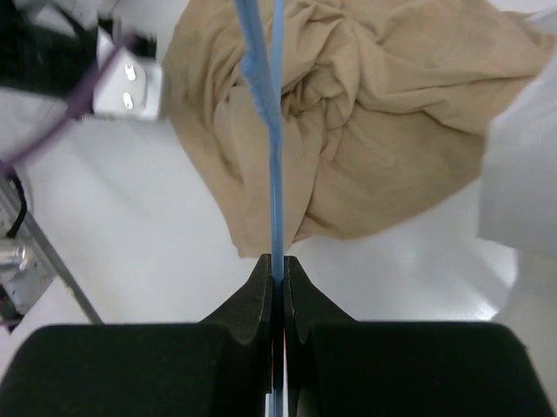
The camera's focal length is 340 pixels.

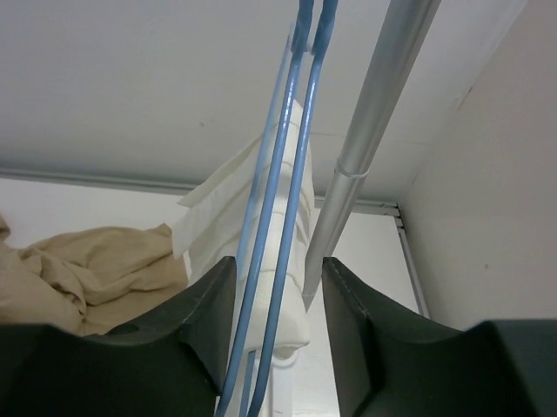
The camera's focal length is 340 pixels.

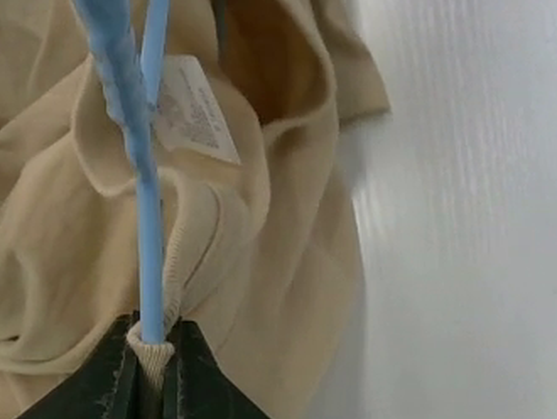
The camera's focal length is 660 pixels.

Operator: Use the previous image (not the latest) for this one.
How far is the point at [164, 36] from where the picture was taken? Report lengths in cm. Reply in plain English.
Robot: The photo places the point at [164, 36] at a depth of 52.3 centimeters.
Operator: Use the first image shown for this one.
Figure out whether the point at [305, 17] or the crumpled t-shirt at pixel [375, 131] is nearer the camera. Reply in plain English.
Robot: Of the crumpled t-shirt at pixel [375, 131] and the point at [305, 17], the lower depth value goes to the point at [305, 17].
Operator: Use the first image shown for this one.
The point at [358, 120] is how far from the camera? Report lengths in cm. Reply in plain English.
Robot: Looking through the camera, the point at [358, 120] is about 37.3 centimeters away.
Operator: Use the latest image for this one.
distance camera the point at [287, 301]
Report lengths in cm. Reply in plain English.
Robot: Looking through the camera, the point at [287, 301] is about 27.8 centimeters away.
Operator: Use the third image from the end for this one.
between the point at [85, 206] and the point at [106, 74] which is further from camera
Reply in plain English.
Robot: When the point at [85, 206] and the point at [106, 74] are compared by camera distance, the farther is the point at [85, 206].
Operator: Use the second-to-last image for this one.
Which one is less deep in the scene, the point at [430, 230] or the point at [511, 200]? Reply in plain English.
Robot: Of the point at [430, 230] and the point at [511, 200], the shallower in depth is the point at [511, 200].
